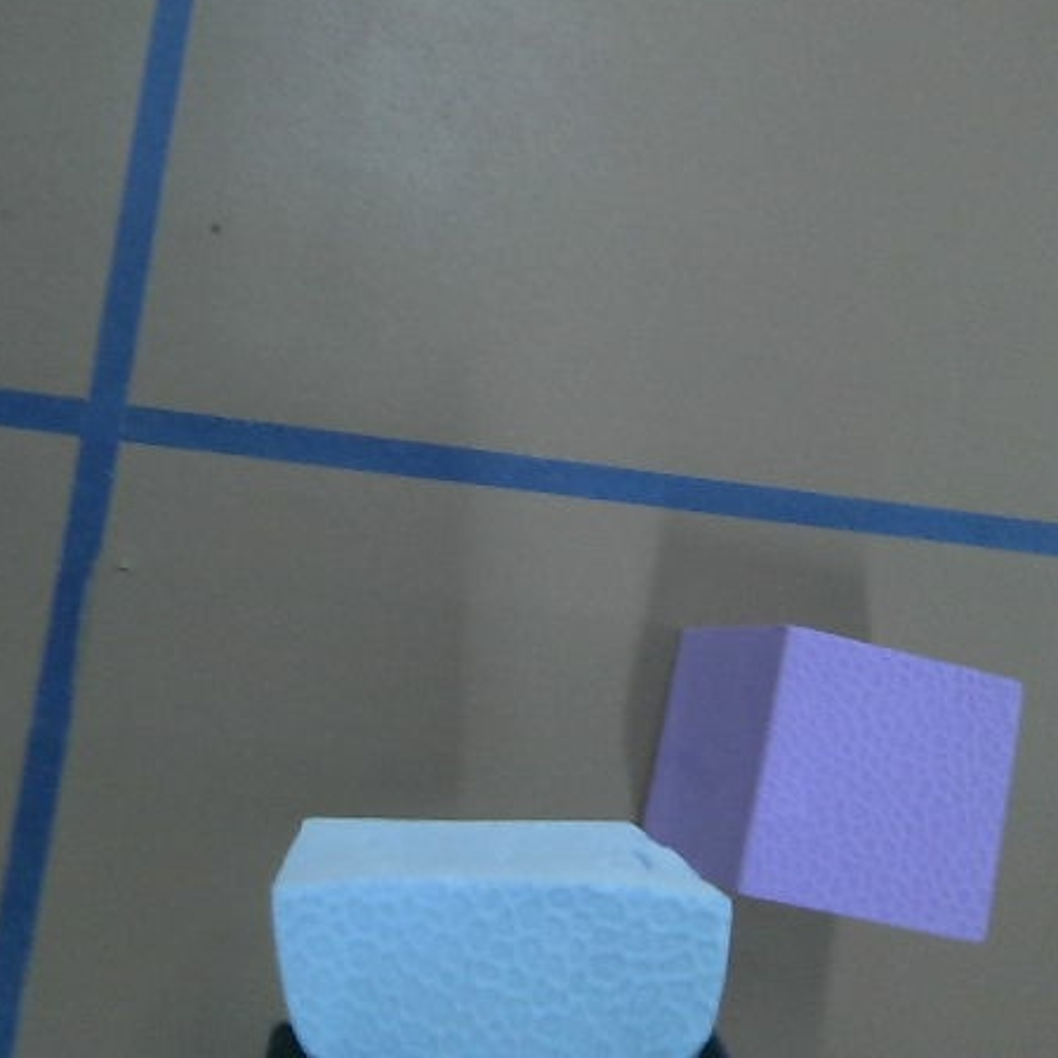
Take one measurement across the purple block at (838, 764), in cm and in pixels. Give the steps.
True size ≈ 5.9 cm
Edge pixels: (809, 905), (863, 645)
Size in pixels = √((863 − 809)² + (905 − 645)²) = 266 px
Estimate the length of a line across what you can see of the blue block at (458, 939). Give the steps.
True size ≈ 6.0 cm
Edge pixels: (276, 939), (726, 939)
Size in pixels = 726 − 276 = 450 px
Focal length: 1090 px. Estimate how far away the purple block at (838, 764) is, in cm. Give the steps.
Depth = focal length × true size ÷ size in pixels = 1090 × 5.9 ÷ 266 = 24.2 cm
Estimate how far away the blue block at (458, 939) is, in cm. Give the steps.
Depth = focal length × true size ÷ size in pixels = 1090 × 6.0 ÷ 450 = 14.5 cm
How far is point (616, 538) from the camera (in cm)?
30.5
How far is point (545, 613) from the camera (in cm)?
29.9
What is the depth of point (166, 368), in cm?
29.0
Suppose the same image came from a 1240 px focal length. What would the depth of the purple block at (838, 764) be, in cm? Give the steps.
Depth = focal length × true size ÷ size in pixels = 1240 × 5.9 ÷ 266 = 27.5 cm
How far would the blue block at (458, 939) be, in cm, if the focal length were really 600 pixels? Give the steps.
Depth = focal length × true size ÷ size in pixels = 600 × 6.0 ÷ 450 = 8.0 cm
